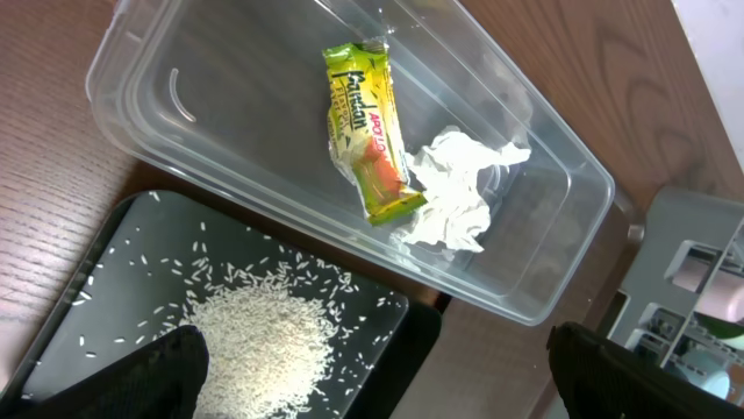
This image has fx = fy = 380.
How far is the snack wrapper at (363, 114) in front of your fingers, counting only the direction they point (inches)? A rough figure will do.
7

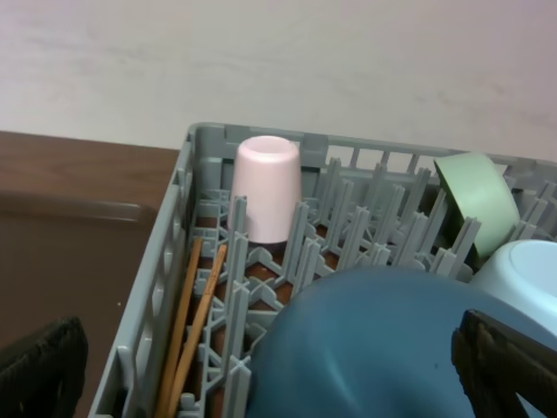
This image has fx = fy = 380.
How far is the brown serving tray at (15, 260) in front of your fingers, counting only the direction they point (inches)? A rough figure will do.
9

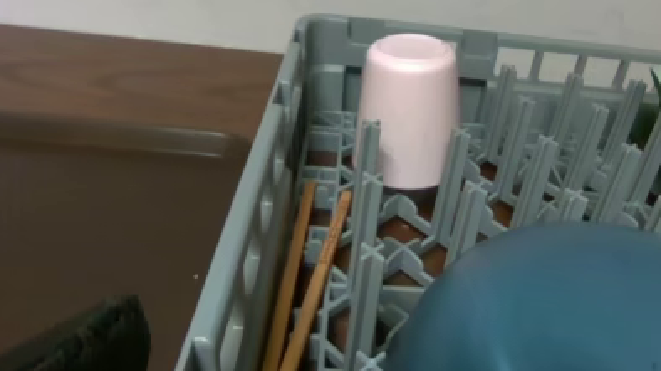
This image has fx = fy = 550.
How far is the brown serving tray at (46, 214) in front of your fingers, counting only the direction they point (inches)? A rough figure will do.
9

